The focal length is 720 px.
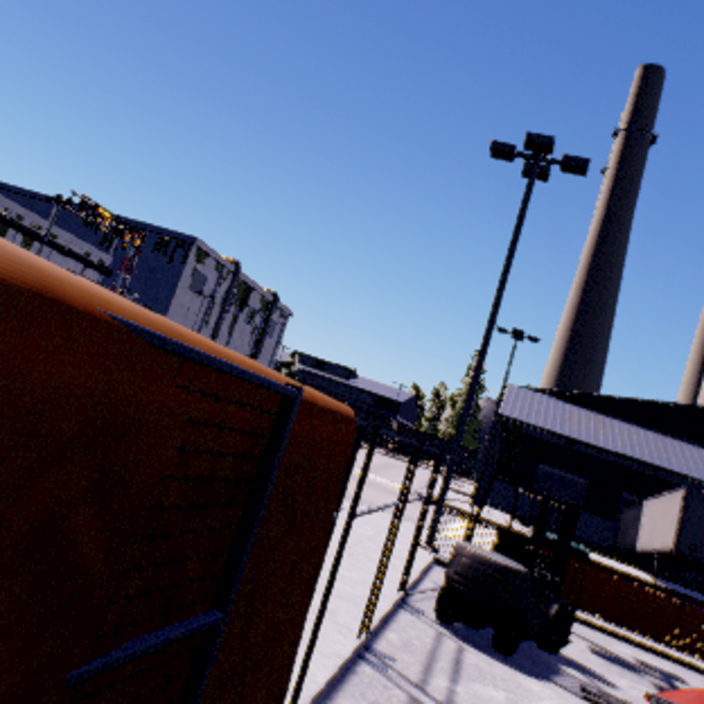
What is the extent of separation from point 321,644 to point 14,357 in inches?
285

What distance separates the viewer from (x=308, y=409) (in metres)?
2.85

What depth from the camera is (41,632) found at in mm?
1292

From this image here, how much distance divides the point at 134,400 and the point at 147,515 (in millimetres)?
356

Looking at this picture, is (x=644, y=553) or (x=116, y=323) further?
(x=644, y=553)

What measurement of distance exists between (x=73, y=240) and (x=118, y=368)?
79.1m

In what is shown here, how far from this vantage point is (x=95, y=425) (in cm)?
122

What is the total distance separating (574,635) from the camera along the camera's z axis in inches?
581

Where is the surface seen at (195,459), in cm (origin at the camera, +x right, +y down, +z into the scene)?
(-38, 25, 176)

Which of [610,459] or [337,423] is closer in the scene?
[337,423]

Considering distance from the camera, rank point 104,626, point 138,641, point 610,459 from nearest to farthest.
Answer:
point 104,626
point 138,641
point 610,459

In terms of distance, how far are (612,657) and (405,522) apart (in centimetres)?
825

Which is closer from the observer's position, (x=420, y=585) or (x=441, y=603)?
(x=441, y=603)

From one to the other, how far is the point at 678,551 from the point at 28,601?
1414 inches

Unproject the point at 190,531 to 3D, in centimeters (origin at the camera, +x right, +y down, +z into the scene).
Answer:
(-40, 42, 182)

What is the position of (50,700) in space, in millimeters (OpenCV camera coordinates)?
(-571, 640, 1420)

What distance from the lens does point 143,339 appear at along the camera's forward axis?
1.33 metres

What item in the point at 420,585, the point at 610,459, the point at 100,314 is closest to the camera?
the point at 100,314

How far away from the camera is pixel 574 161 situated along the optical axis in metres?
18.1

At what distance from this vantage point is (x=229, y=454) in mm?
1901

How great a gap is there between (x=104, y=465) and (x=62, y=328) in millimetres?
351

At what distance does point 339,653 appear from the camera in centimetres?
758

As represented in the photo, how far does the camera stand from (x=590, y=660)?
1301 centimetres
